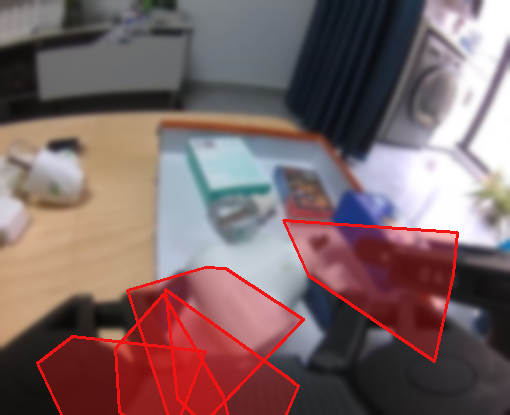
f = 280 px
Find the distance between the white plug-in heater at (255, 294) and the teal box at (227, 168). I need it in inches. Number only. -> 7.9
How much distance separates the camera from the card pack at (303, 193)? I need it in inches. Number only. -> 12.4
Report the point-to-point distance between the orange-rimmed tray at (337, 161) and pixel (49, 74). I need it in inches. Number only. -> 41.3
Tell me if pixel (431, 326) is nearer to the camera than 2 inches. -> no
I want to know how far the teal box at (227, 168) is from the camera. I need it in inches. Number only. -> 11.7
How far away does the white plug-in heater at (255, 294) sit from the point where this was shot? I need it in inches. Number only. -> 4.5
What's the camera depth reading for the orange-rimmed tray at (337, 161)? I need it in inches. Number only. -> 13.8
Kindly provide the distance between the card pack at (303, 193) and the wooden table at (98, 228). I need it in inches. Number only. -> 8.8
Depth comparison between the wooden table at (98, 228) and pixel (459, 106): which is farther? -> pixel (459, 106)
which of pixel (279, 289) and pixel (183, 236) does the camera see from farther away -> pixel (183, 236)
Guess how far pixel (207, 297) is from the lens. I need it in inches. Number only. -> 4.6
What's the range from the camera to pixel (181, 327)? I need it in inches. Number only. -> 7.5
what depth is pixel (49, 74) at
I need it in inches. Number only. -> 29.0
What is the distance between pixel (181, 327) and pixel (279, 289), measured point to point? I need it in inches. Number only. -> 4.3
